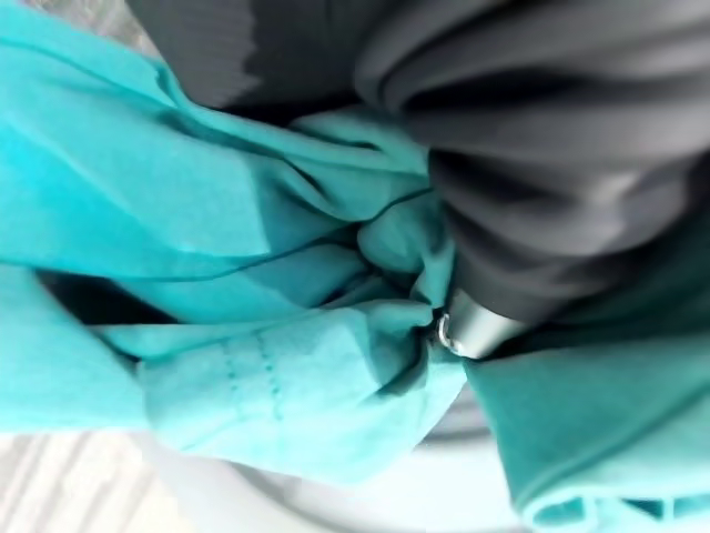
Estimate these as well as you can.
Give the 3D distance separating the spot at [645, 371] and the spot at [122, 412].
around 11.5 centimetres
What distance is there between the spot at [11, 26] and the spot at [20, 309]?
around 7.4 centimetres
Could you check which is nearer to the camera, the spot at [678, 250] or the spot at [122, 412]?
the spot at [678, 250]
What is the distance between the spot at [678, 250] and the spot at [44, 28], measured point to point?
around 15.5 centimetres
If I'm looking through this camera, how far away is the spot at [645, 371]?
around 6.3 centimetres
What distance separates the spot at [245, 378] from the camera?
around 8.7 centimetres
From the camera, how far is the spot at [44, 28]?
around 9.1 centimetres
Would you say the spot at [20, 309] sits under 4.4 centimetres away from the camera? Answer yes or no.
no
